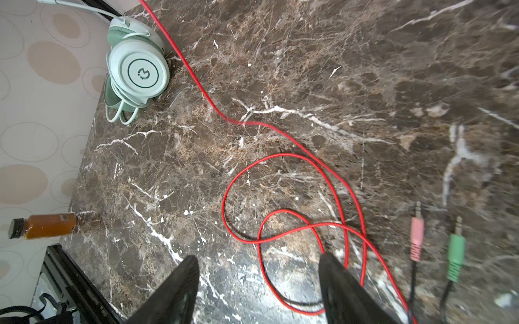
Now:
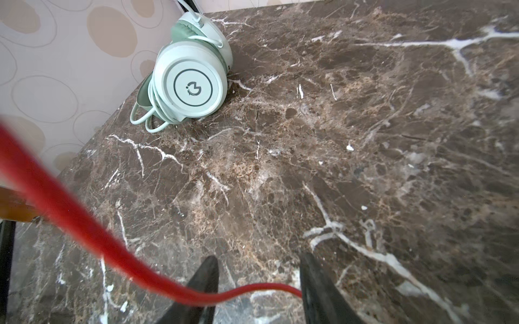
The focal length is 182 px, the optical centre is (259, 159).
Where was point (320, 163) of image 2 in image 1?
[237, 81]
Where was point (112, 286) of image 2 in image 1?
[150, 217]
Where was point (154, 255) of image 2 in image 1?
[167, 186]
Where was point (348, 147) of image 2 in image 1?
[248, 65]
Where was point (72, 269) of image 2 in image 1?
[119, 230]
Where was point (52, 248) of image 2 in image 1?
[98, 232]
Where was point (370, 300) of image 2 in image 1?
[271, 130]
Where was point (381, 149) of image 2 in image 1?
[264, 57]
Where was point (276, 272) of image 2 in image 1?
[231, 148]
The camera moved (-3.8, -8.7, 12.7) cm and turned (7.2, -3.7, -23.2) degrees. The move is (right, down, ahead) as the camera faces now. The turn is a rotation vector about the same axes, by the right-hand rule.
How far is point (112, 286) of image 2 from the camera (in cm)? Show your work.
Same point in image 1: (150, 217)
Lens distortion: small, but non-square pixels can throw off triangulation
Estimated depth: about 22.7 cm
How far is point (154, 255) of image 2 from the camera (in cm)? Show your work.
Same point in image 1: (167, 186)
Lens distortion: small, but non-square pixels can throw off triangulation
Estimated depth: about 22.1 cm
